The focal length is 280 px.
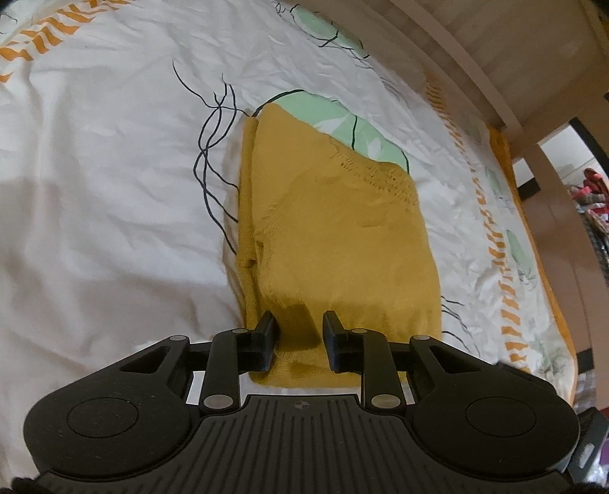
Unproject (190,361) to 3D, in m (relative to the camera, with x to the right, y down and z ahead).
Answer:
(-0.037, 0.035, 0.084)

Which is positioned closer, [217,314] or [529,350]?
[217,314]

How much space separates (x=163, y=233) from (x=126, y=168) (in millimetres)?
53

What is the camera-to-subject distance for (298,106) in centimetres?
28.4

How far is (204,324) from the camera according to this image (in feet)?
0.462

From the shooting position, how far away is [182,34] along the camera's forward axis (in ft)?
0.765

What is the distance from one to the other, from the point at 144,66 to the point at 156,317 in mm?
222

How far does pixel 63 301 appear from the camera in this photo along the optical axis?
0.100 metres

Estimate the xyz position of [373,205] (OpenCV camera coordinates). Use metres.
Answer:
(0.061, -0.042, 0.230)

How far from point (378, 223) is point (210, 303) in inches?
5.64

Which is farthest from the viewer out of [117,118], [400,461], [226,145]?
[226,145]

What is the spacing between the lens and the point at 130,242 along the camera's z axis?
0.133 meters

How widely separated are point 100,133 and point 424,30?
3.472 ft

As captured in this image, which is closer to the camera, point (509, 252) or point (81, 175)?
point (81, 175)

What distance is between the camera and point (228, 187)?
193mm

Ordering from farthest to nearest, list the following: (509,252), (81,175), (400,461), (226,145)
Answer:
(509,252), (226,145), (81,175), (400,461)

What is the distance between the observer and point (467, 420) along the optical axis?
50 mm

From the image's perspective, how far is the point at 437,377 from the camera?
66 millimetres

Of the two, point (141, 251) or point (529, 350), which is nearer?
point (141, 251)

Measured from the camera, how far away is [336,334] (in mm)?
109

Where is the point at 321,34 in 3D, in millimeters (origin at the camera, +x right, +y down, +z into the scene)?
(43, -458, 458)

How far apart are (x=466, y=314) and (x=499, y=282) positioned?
0.190 metres

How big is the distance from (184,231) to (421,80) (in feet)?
2.811
